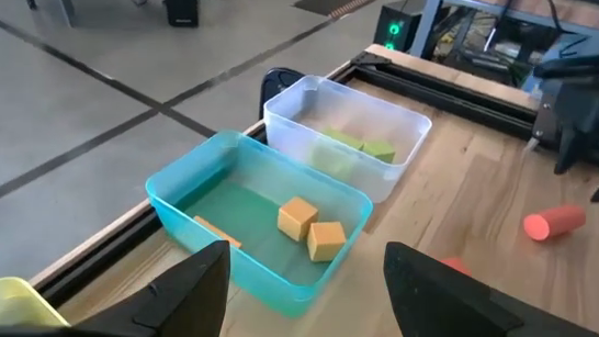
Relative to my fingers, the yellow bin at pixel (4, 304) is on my left.
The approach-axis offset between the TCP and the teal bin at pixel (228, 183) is 31.2 centimeters.
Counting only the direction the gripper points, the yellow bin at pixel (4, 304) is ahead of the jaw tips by 11.8 centimeters.
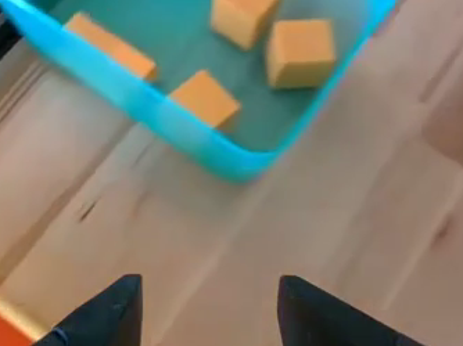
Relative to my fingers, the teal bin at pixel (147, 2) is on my left.
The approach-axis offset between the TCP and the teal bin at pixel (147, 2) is 22.6 centimeters.
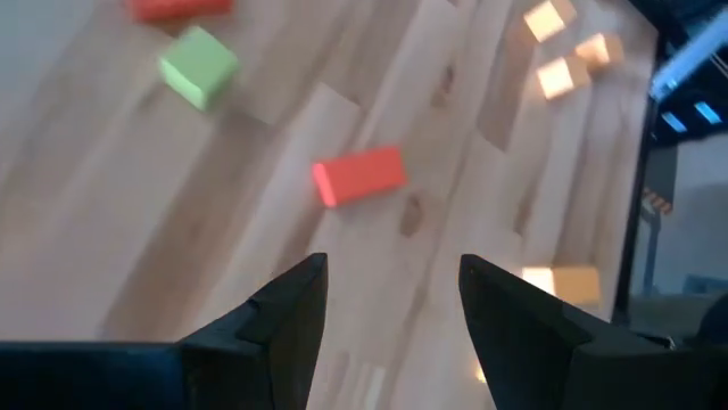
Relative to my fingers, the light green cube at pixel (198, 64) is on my left.
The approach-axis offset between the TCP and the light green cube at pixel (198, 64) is 12.5 centimeters.
